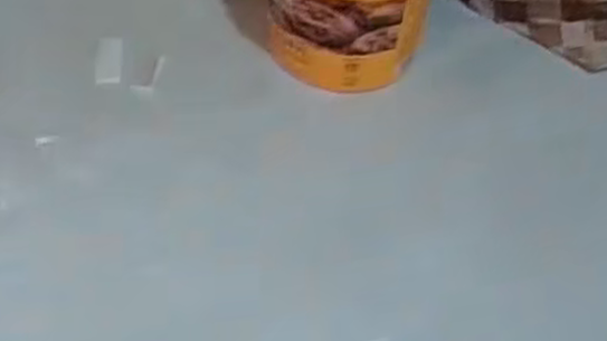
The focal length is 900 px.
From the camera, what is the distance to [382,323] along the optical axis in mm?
740

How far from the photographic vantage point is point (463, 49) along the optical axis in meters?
0.920

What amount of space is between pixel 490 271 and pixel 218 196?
0.835 ft

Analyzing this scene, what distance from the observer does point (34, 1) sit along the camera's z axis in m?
0.948

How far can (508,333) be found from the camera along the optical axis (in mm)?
759

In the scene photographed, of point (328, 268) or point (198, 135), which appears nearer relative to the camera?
point (328, 268)

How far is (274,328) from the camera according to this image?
722 mm

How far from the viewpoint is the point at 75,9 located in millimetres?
939

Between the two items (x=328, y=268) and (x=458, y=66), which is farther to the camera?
(x=458, y=66)

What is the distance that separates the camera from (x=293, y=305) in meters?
0.733

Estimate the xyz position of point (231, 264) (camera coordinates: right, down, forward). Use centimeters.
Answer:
(-6.0, 7.9, 75.1)

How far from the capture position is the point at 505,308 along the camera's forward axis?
78.3 centimetres

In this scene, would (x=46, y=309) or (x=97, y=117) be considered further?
(x=97, y=117)

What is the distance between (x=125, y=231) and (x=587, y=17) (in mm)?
534

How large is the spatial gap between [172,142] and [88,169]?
0.265 feet

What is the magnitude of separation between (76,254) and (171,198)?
0.096 meters

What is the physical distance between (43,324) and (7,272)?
6.6cm

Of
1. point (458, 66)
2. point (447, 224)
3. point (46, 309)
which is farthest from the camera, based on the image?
point (458, 66)

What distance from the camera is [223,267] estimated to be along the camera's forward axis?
750mm

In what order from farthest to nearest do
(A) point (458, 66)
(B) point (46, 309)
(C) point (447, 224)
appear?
(A) point (458, 66)
(C) point (447, 224)
(B) point (46, 309)

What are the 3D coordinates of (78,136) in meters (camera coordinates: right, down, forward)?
(-0.213, -0.032, 0.842)

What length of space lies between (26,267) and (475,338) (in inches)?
15.10

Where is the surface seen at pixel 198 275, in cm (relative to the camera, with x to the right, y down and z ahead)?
(-8.8, 8.8, 74.9)
